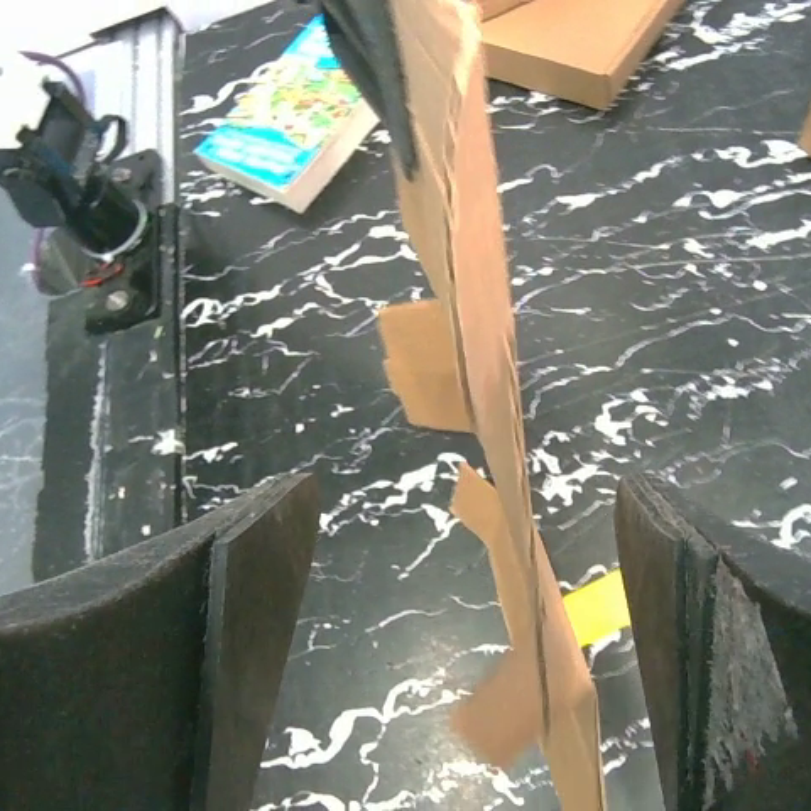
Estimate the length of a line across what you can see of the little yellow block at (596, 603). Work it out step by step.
Actual size ≈ 3.4 cm
Edge pixels: (588, 584), (611, 634)
Apparent size = sqrt((611 - 588)^2 + (634 - 584)^2) = 55 px
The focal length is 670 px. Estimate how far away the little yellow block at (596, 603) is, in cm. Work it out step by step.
Distance = focal length * actual size / apparent size = 670 * 3.4 / 55 = 41.4 cm
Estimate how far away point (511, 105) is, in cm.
57.6
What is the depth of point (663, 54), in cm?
56.2
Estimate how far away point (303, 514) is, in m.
0.137
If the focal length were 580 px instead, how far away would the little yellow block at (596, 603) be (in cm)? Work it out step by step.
Distance = focal length * actual size / apparent size = 580 * 3.4 / 55 = 35.9 cm
